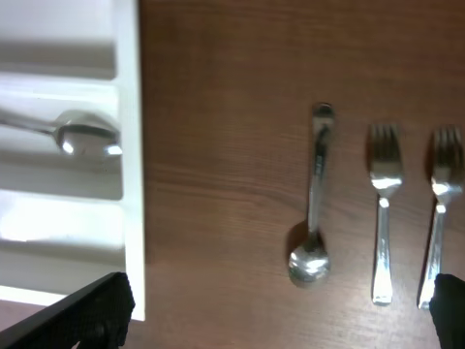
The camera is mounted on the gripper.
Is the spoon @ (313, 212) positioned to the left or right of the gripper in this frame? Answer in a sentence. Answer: The side of the gripper that the spoon @ (313, 212) is on is the right.
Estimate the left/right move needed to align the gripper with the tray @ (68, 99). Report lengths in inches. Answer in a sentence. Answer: For the fingers to line up with the tray @ (68, 99), the hand should shift 8.1 in left.
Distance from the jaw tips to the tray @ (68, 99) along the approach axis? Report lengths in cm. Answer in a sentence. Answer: The approach depth from the fingertips to the tray @ (68, 99) is about 23.2 cm.
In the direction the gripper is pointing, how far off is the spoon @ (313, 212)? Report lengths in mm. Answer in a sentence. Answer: Along where the gripper points, the separation between its tips and the spoon @ (313, 212) is 198 mm.
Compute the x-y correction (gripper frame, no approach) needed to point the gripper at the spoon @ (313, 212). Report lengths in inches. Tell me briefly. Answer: The gripper should go 1.3 in right and 3.7 in down.
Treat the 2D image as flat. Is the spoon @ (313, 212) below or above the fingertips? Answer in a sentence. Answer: In the 2D image, the spoon @ (313, 212) is above the fingertips.
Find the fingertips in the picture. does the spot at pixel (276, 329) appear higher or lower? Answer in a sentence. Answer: In the picture, the spot at pixel (276, 329) appears lower than the fingertips.
